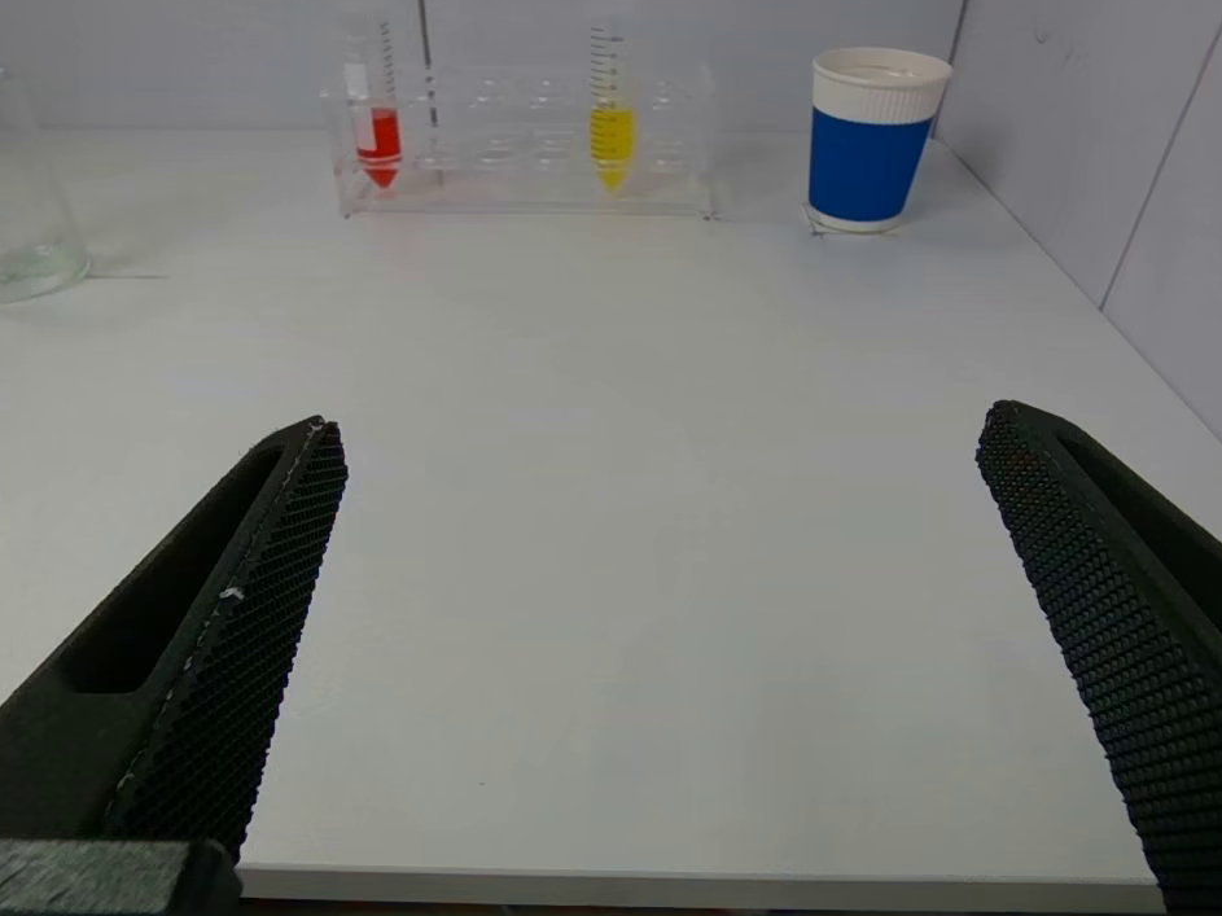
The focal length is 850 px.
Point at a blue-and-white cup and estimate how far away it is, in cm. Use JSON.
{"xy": [881, 86], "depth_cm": 45.5}
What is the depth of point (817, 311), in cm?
44.2
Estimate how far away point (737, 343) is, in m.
0.42
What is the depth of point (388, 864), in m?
0.21
